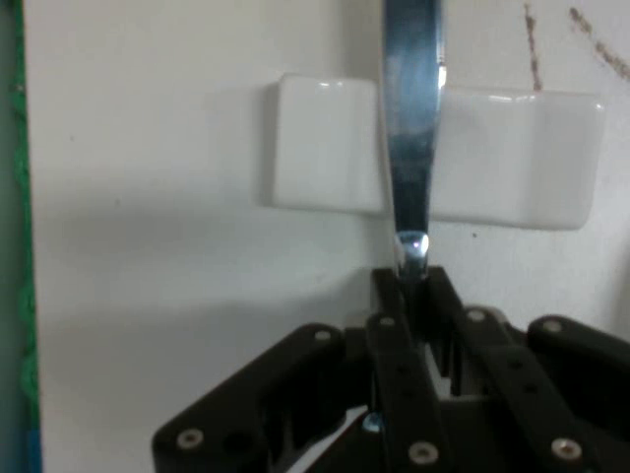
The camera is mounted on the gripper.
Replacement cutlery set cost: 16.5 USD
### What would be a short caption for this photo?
Gripper holding a shiny metal utensil

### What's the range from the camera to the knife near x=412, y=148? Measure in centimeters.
18.6

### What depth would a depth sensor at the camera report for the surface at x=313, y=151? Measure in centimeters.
19.1

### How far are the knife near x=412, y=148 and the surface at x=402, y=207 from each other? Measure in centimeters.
1.9

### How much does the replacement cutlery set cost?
16.5 USD

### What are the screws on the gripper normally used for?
Screws are used to fasten parts together.

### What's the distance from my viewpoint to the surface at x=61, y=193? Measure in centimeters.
21.4

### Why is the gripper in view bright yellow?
It isn't yellow; it's black.

